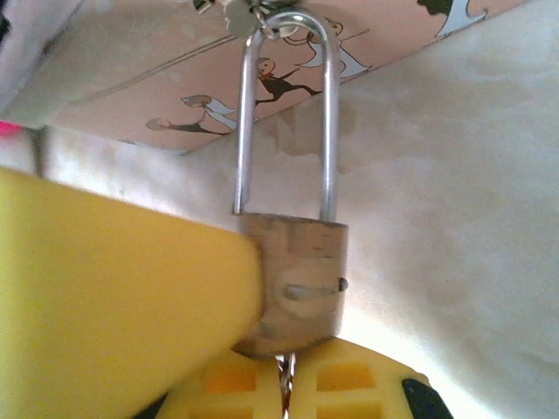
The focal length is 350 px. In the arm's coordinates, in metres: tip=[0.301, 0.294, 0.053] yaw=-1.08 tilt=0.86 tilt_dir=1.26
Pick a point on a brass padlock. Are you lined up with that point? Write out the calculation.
Brass padlock: pixel (303, 249)
Where the gripper would land if lowered straight down: (353, 320)
Error right in the picture ≈ 0.019 m, ignoring height (the point only appears left of the landing spot because of the viewpoint)
Error up in the picture ≈ 0.025 m
Picture right, in the arm's axes = (cos(yaw), sin(yaw)) = (cos(-1.08), sin(-1.08)) = (0.471, -0.882)
Picture up, in the arm's axes = (-sin(yaw), cos(yaw)) = (0.882, 0.471)
Move = error right × picture right + error up × picture up = 0.019 × (0.471, -0.882) + 0.025 × (0.882, 0.471) = (0.031, -0.005) m
Goal = tip + move = (0.301, 0.294) + (0.031, -0.005) = (0.332, 0.289) m
Distance to move = √(0.031² + (-0.005)²) = 0.031 m
Lined up (within 0.02 m)? 0.031 ≥ 0.02, so no
